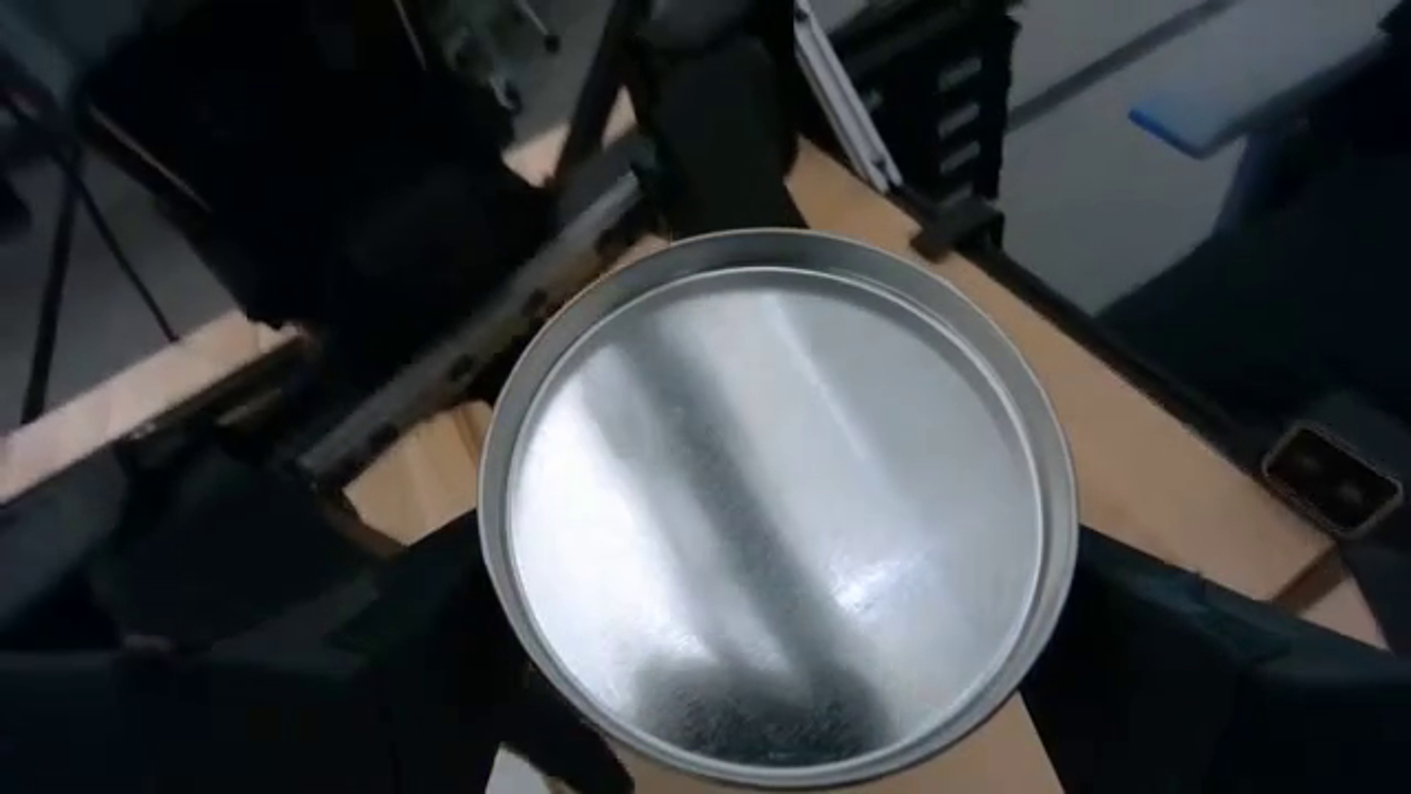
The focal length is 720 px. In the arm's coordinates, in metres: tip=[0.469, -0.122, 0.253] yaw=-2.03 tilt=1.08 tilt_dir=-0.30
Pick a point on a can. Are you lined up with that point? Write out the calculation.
Can: pixel (774, 508)
Spot straight below the gripper: (776, 527)
Offset right in the picture ~ 0.005 m
Offset up in the picture ~ -0.012 m (measured in the arm's xy plane; from this camera angle, the point appears above the landing spot)
Picture right, in the arm's axes = (cos(yaw), sin(yaw)) = (cos(-2.03), sin(-2.03)) = (-0.443, -0.896)
Picture up, in the arm's axes = (-sin(yaw), cos(yaw)) = (0.896, -0.443)
Move = offset right * picture right + offset up * picture up = 0.005 * (-0.443, -0.896) + (-0.012) * (0.896, -0.443) = (-0.013, 0.001) m
Goal = tip + move = (0.469, -0.122) + (-0.013, 0.001) = (0.456, -0.121) m
Distance to move = sqrt((-0.013)**2 + 0.001**2) = 0.013 m
Lined up (within 0.02 m)? 0.013 < 0.02, so yes
